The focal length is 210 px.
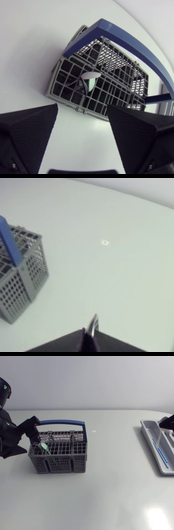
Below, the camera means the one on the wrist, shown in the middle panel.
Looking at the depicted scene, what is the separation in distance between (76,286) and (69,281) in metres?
0.02

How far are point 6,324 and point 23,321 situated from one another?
0.04 meters

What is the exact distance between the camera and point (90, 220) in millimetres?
614

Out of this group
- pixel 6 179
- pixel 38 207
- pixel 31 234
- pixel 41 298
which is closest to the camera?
pixel 31 234

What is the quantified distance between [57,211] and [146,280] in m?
0.35

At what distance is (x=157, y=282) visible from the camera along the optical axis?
46.2 cm

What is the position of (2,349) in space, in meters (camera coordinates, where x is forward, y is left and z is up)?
(0.367, 0.164, -0.161)

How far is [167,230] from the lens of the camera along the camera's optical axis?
0.58 m

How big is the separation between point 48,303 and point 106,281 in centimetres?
13.6

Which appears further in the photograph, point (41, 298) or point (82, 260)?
point (82, 260)

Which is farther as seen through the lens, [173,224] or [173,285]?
[173,224]

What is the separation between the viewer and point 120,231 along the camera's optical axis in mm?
580

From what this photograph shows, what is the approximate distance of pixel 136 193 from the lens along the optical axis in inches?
28.09

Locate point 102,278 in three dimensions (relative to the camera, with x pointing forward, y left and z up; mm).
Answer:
(476, -33, -29)

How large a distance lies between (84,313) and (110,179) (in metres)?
0.52

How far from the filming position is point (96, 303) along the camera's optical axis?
43.3 centimetres

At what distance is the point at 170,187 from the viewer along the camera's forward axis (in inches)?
24.84

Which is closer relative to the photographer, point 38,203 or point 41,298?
point 41,298

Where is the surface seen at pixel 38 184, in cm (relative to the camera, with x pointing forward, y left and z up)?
(78.8, 19.2, 32.1)

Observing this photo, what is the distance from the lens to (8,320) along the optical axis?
387 millimetres

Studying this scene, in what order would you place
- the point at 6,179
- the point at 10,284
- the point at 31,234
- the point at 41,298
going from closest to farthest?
the point at 10,284 < the point at 31,234 < the point at 41,298 < the point at 6,179

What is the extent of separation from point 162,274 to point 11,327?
0.35 m

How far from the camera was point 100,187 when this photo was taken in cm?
74.6
